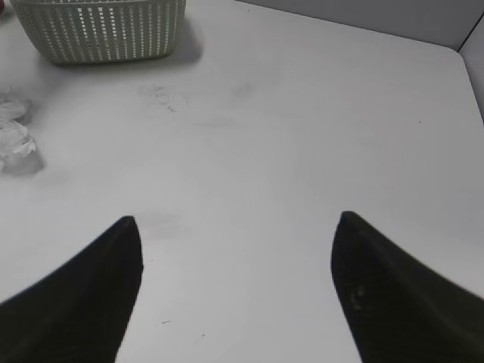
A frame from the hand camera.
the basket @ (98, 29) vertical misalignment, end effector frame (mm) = up 40
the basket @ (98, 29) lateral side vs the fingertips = left
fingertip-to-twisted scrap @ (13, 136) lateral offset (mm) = left 220
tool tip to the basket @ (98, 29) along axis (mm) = 373
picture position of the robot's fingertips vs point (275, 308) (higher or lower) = higher
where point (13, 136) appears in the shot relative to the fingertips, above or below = above
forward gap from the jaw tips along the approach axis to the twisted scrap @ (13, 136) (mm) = 258
